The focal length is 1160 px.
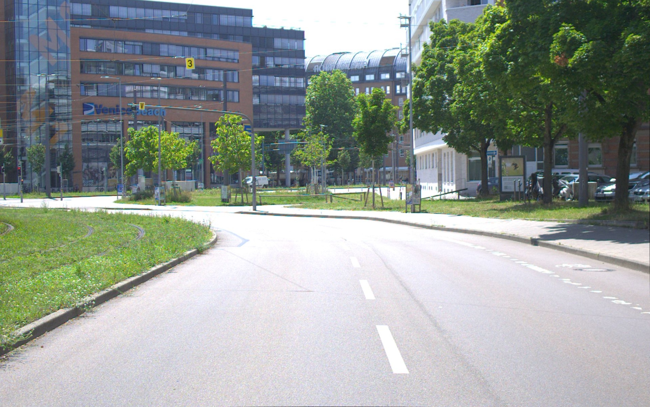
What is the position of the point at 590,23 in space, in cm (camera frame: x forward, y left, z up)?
(3129, -723, 470)

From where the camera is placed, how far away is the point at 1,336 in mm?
10366

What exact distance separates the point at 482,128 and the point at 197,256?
4014 cm

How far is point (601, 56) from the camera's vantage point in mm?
28448

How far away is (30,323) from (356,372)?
11.9 ft

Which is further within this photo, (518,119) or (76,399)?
(518,119)

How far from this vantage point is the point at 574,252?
27.0m

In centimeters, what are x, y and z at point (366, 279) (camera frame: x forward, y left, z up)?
(1899, -71, -130)

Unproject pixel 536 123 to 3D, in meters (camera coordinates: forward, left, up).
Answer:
(53.65, -9.89, 3.48)

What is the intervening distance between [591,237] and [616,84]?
492cm

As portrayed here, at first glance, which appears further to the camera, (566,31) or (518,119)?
(518,119)

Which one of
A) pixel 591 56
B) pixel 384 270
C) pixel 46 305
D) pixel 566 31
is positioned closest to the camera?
pixel 46 305

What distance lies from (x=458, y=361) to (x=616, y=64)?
19586mm

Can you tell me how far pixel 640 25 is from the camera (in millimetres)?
28921

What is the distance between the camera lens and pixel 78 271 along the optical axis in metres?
18.0

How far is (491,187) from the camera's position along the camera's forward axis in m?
71.9

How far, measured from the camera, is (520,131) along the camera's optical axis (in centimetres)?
5442

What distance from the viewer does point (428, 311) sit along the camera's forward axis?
1435 cm

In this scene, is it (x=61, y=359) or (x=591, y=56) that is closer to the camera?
(x=61, y=359)

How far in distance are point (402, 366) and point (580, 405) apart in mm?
2017

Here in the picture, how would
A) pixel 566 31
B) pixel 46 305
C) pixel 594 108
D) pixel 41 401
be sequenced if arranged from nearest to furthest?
pixel 41 401
pixel 46 305
pixel 566 31
pixel 594 108

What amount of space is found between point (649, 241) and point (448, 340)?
16.8 meters

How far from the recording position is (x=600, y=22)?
30.9 metres
